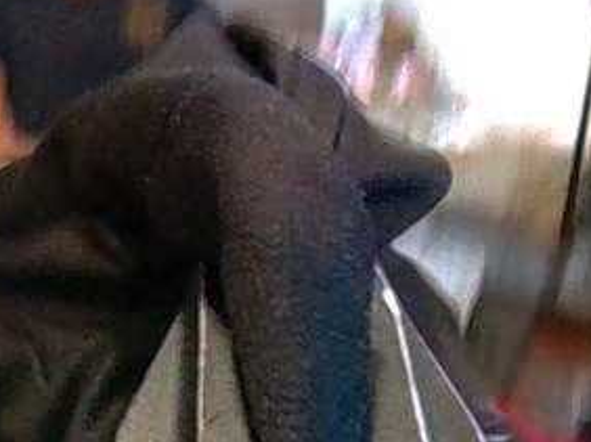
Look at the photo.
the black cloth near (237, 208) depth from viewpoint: 8.6 centimetres
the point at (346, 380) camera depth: 7.7 centimetres
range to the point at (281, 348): 7.7 centimetres
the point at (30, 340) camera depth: 13.4 centimetres
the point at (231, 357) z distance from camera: 8.1 centimetres
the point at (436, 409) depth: 8.1 centimetres
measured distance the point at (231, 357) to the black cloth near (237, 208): 1.5 centimetres
